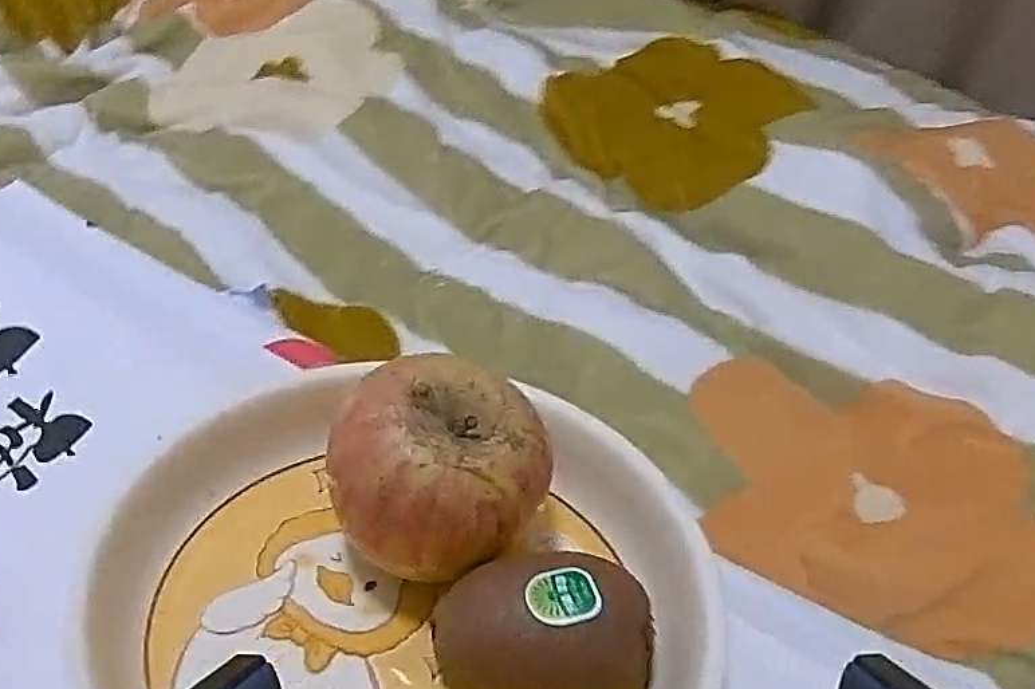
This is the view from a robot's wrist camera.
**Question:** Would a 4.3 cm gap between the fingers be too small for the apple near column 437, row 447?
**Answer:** Yes.

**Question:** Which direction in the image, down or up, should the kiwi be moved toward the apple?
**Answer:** Up.

